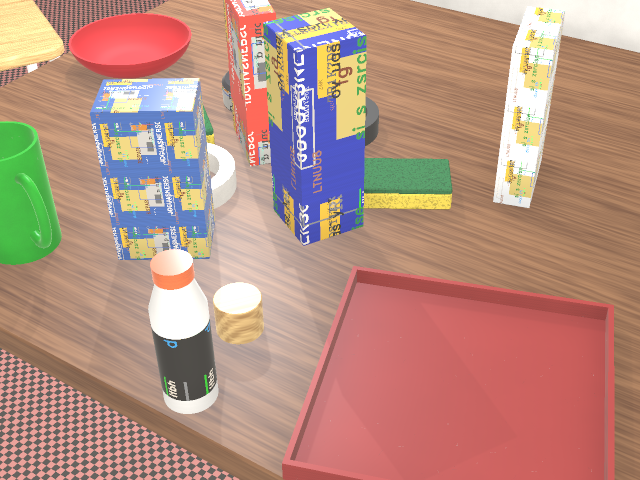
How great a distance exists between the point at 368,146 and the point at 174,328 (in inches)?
17.12

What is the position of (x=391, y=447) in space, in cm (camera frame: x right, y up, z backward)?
(5.3, -15.5, -66.3)

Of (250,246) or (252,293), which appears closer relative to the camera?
(252,293)

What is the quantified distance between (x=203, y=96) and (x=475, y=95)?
33.7cm

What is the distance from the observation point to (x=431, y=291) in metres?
0.80

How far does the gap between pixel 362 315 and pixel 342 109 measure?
0.18 m

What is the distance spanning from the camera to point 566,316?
77.4 centimetres

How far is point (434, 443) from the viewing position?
0.67 meters

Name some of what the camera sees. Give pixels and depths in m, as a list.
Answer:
- mug (25, 198): 0.812 m

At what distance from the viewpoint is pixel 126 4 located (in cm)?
344.4

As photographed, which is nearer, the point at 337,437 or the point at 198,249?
the point at 337,437

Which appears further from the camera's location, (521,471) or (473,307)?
(473,307)

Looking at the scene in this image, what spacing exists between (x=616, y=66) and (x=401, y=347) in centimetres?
60.5

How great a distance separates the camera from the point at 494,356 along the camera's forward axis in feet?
2.42

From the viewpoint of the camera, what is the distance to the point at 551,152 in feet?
3.25

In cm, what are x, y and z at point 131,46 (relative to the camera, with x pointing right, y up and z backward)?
(-25.6, 26.3, -121.1)

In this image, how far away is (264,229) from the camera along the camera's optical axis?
2.908 feet

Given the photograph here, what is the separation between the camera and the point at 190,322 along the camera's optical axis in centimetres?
64.2
